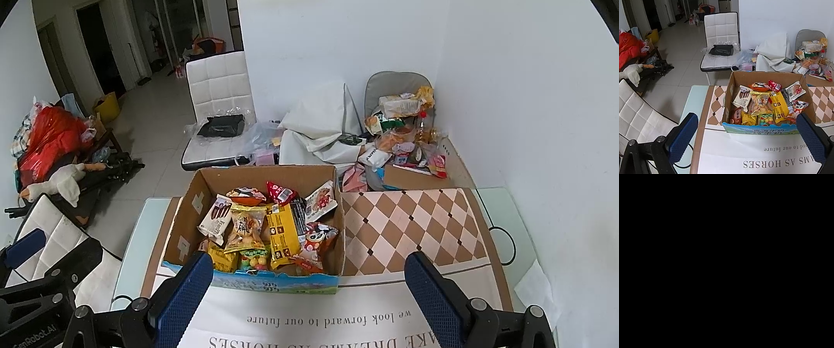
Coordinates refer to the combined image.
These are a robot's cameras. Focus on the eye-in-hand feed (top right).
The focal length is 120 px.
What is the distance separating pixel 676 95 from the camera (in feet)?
4.93

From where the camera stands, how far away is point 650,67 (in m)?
1.47

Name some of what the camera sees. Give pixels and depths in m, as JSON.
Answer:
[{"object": "table", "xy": [752, 150], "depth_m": 0.390}, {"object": "open cardboard box", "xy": [811, 102], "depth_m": 0.362}]

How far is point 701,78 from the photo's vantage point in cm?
164.4

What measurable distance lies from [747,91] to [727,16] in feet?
3.20

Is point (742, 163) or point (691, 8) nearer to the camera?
point (742, 163)

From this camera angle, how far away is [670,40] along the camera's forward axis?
2.69 meters

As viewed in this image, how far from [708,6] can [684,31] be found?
3.229 feet

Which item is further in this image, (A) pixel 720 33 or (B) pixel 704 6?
(B) pixel 704 6

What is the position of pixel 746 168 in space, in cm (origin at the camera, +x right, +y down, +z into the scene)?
(5.7, 29.1, 34.9)

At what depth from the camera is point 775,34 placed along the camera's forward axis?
100.0 cm

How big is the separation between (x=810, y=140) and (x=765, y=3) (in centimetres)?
107.6

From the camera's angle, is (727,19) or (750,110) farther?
(727,19)

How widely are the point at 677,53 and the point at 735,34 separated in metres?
1.41

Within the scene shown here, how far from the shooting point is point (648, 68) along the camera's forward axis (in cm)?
146.4

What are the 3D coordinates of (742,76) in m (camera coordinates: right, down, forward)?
(0.068, -0.044, 0.524)

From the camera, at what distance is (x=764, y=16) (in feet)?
2.94

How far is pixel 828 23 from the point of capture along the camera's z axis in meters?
0.72
